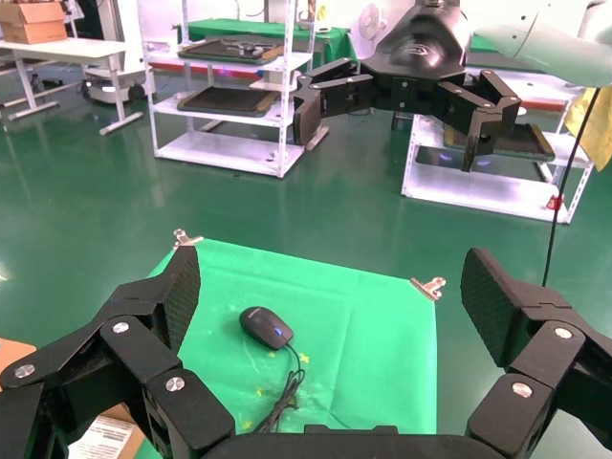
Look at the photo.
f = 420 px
**Find the real distance, not the image one, between pixel (365, 298) and pixel (324, 377). (Unit: cm)**
Approx. 20.7 centimetres.

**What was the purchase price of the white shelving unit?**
The photo cannot show that.

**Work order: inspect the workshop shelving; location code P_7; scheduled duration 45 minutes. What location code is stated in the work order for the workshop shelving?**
P_7

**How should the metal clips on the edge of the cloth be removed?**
Squeeze the handles, then lift away.

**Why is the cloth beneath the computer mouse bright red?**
The cloth beneath the mouse is green, not red.

**Please tell me the depth of the mouse at (267, 327) as seen from the camera. (Unit: cm)**
Approx. 70.6 centimetres.

**Straight-line distance, the mouse at (267, 327) to pixel (349, 411) (cm)?**
Approx. 19.1 centimetres.

